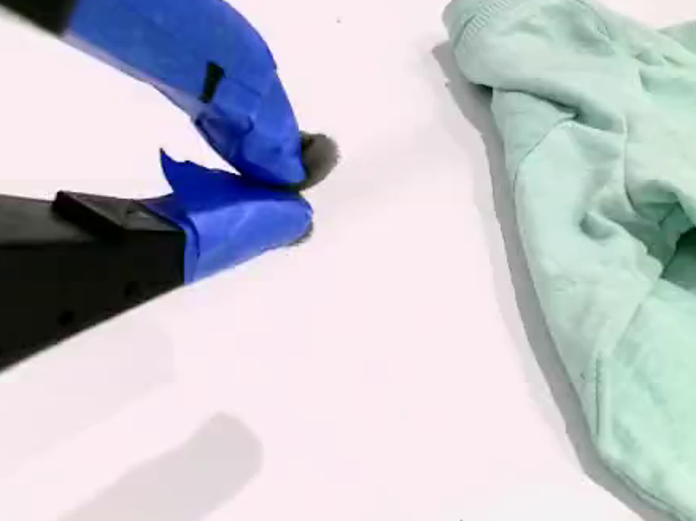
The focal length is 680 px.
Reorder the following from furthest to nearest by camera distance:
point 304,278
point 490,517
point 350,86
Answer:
point 350,86, point 304,278, point 490,517

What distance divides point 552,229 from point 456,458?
69 millimetres

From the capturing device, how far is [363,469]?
0.134 metres

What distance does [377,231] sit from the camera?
19.5 cm

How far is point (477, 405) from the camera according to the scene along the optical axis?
144 millimetres

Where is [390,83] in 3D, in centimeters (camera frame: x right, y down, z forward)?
(1.8, -8.1, 27.8)

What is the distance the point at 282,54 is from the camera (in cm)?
30.9

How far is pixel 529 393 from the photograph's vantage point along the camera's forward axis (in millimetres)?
145

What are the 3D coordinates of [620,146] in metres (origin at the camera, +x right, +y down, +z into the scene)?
(0.077, -0.035, 0.188)

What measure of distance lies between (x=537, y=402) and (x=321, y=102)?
0.168m

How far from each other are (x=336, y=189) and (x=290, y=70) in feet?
0.350

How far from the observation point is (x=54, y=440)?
145 mm

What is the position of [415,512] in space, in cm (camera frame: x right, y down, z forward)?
(1.2, 4.9, 12.7)

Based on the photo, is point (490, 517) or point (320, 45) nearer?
point (490, 517)

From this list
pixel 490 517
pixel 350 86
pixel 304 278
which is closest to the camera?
pixel 490 517

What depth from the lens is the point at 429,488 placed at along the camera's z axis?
13.0 centimetres

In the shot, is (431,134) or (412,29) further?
(412,29)

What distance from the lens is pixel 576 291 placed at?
0.154m

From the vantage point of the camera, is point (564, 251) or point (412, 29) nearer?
point (564, 251)

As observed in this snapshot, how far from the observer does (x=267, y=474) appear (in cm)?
13.5

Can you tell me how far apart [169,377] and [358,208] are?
79mm

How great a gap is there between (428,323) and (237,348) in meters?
0.045

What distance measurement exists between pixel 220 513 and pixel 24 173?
6.17 inches
